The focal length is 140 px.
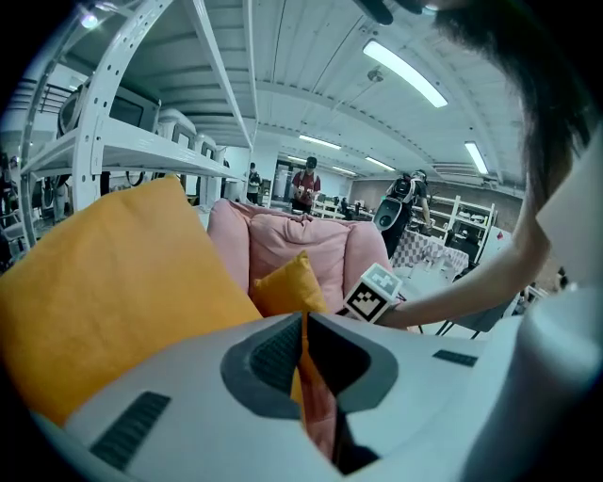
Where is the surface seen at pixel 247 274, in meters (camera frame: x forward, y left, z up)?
(0.399, 0.167, -0.098)

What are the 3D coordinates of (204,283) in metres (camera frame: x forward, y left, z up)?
(0.139, 0.112, -0.048)

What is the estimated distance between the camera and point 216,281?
163 mm

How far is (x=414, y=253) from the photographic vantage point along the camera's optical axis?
152.0cm

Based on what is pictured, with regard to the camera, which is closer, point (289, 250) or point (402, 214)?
point (289, 250)

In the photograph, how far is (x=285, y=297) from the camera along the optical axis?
0.970 ft

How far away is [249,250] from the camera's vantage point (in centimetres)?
42.2

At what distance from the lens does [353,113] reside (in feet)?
6.77

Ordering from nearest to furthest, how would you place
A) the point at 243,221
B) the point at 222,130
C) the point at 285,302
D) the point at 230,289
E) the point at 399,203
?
the point at 230,289 < the point at 285,302 < the point at 243,221 < the point at 222,130 < the point at 399,203

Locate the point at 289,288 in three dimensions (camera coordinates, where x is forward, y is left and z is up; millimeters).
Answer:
(294, 30, -100)

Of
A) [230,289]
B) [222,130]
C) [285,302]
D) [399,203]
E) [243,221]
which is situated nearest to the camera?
[230,289]

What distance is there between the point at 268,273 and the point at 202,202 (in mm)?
2028

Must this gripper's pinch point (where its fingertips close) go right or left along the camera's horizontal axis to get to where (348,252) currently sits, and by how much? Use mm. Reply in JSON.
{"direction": "right", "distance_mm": 154}

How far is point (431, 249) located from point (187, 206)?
1937mm

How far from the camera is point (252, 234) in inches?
16.96

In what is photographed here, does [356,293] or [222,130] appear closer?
[356,293]

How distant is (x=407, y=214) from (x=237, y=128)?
199.1cm

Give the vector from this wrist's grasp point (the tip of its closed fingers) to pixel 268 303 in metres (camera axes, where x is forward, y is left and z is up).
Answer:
(0.200, 0.091, -0.091)

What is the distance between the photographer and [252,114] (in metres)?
1.27

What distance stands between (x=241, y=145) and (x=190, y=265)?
173.9 centimetres

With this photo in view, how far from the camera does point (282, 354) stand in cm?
7.3

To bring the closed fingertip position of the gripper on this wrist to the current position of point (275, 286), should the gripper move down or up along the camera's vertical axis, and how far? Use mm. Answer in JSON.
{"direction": "down", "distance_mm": 48}

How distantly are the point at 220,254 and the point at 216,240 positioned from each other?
0.04 m

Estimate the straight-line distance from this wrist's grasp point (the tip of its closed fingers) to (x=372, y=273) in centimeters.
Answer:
15.3

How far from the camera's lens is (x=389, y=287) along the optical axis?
7.83 inches

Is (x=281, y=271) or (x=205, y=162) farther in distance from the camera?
(x=205, y=162)

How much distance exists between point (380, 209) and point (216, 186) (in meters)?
2.27
